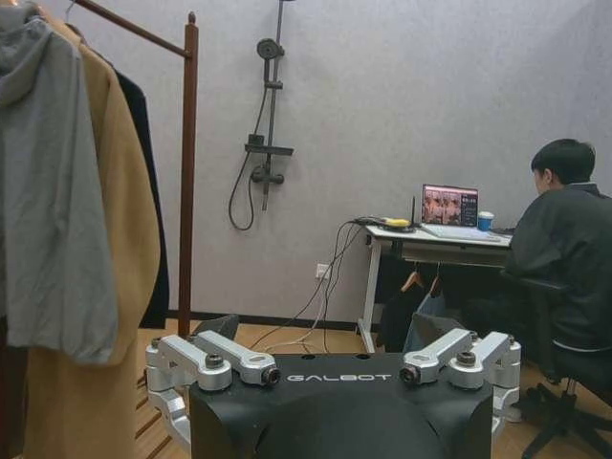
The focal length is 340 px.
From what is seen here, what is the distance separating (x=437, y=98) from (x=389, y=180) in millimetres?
534

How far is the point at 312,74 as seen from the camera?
1.85 metres

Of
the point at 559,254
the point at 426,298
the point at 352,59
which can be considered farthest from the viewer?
the point at 352,59

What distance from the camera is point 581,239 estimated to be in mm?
1157

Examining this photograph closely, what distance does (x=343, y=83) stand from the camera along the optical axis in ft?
6.13

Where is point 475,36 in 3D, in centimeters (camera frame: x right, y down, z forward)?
(100.5, -108.8, 186.3)

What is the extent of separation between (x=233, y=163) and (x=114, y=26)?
37.51 inches

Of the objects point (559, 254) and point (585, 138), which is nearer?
point (559, 254)

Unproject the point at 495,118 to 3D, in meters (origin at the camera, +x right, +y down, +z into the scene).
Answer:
(1.155, -0.652, 1.927)

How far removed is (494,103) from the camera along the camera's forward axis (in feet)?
6.29

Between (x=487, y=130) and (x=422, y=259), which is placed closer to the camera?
(x=422, y=259)

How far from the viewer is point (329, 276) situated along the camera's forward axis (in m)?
2.00

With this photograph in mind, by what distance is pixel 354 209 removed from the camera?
196.0 cm

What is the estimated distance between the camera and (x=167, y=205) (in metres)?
1.89

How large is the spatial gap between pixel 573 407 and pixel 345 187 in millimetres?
1398

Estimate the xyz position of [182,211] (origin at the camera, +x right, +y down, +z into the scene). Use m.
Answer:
(-0.415, -0.067, 1.212)

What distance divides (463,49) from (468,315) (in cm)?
145.8

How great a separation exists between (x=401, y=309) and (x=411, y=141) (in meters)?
0.97

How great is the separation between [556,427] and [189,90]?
1.85m

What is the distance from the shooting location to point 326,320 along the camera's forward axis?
2036mm

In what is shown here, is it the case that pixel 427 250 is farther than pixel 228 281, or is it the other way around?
pixel 228 281

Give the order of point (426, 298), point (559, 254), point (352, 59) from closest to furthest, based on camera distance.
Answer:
point (559, 254) < point (426, 298) < point (352, 59)

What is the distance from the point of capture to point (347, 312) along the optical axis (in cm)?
203.7
